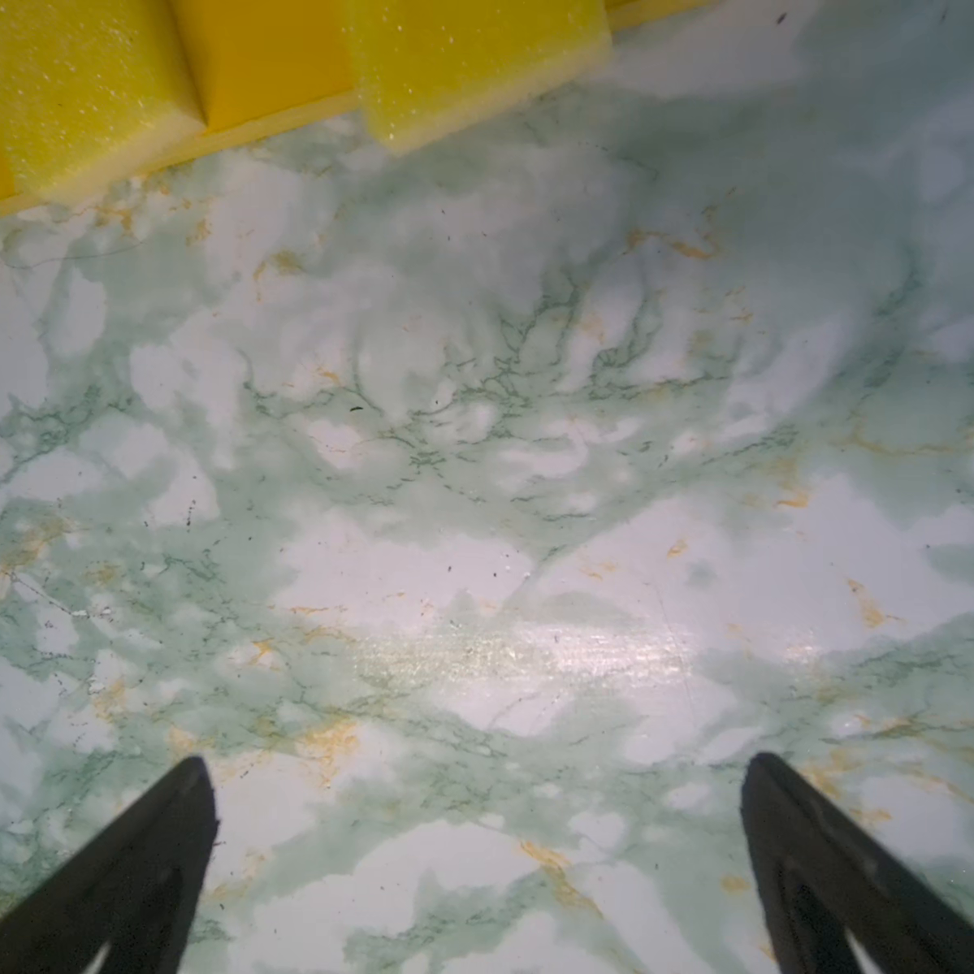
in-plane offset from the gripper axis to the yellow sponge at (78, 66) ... Left 12.5 centimeters, up 12.0 centimeters
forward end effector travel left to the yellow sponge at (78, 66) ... 14.9 centimeters
